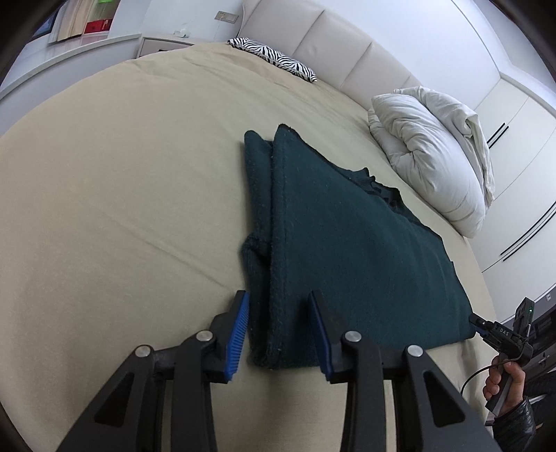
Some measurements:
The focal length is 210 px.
Query: What's the depth to the spot at column 355, row 135? No need to be exact.
Result: 571 mm
Query: If you stretched a string from the spot at column 259, row 412 straight to the spot at column 355, row 135, how long would it be? No need to be exact.
Result: 685 mm
Query: The spot at column 226, row 93 closer than 200 mm to the lens? Reply YES or NO.
Result: NO
Query: distance camera the spot at column 259, row 412
No need to be exact.
Result: 87 mm
Query: Seen from the camera, which is farther off, the spot at column 298, row 87 or the spot at column 333, row 148?
Result: the spot at column 298, row 87
Query: Of the spot at column 280, row 333 and the spot at column 327, row 253, which sits deeper in the scene?
Result: the spot at column 327, row 253
